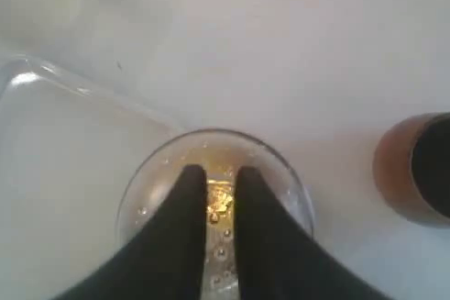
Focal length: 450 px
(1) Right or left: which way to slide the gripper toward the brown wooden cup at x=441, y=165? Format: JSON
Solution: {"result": "right"}
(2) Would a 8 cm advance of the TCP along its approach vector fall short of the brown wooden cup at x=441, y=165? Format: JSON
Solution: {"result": true}
